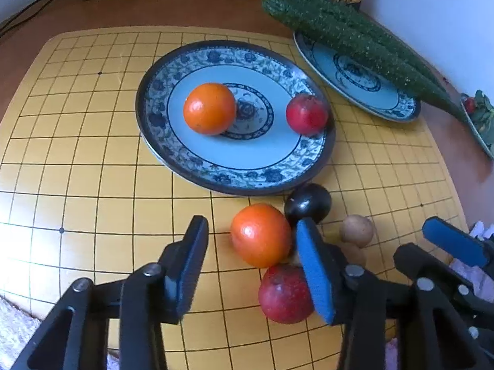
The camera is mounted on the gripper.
Q: Would you say the orange fruit located at <210, 105> is wider than 50 mm? True or false?
A: false
Q: Which is at less depth: the orange fruit located at <210, 105> or the blue-patterned plate located at <257, 156>?
A: orange fruit
